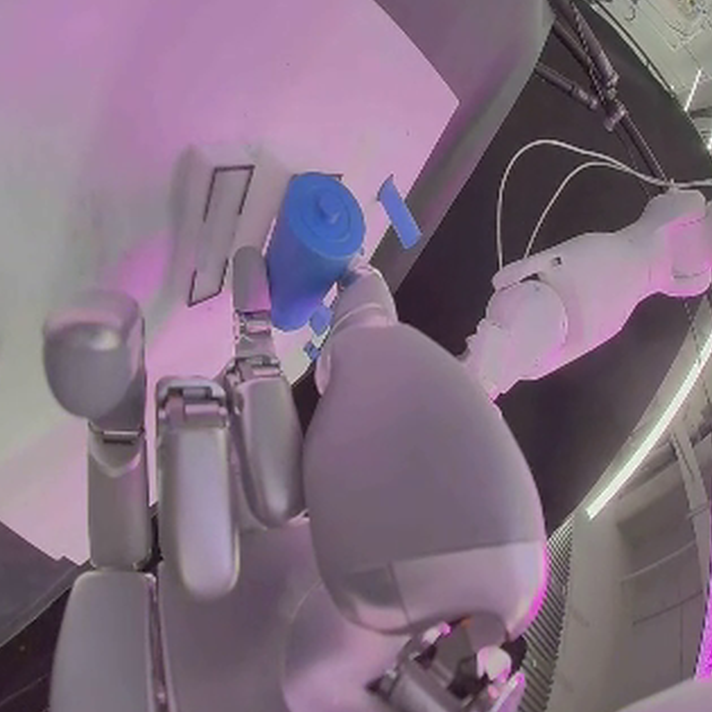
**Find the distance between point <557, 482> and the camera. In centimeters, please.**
Estimated at 101.8 cm.

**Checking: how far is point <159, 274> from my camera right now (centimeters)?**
About 10.4 cm from the camera.

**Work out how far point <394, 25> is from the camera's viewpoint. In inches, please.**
4.6 in, roughly.

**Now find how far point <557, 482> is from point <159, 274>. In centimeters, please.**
Somewhere around 132.2 cm.

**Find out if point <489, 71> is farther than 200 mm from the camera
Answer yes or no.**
yes

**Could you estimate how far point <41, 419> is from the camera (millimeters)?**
85 mm, roughly.

